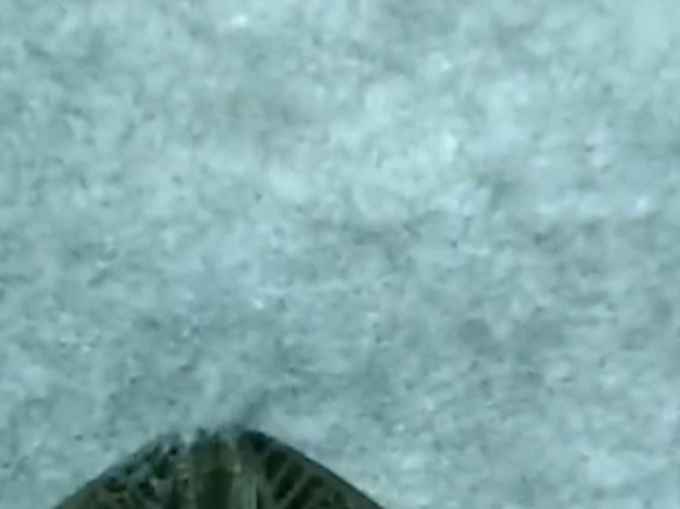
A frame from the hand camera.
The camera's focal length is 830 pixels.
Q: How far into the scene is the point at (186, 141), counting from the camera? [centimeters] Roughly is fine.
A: Estimated at 11 centimeters.
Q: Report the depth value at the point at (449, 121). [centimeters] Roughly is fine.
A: Looks like 11 centimeters.
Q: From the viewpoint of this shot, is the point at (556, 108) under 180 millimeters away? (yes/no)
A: Yes.
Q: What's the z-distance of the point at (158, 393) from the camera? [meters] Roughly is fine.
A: Around 0.11 meters.
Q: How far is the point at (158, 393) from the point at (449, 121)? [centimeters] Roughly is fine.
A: 5 centimeters
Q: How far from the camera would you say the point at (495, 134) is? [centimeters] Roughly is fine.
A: The point at (495, 134) sits about 11 centimeters away.
